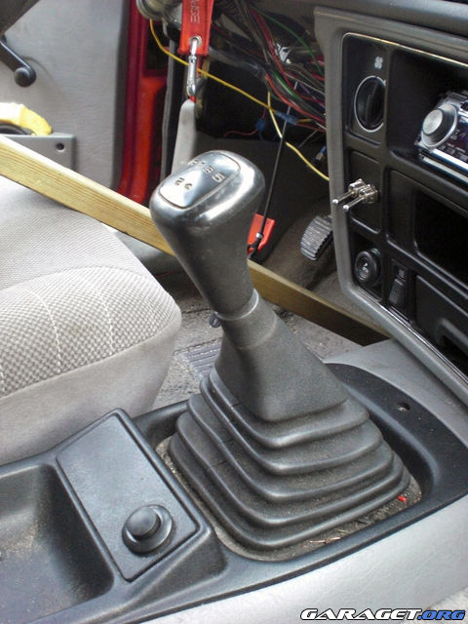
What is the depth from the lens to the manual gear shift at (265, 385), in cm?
45.9
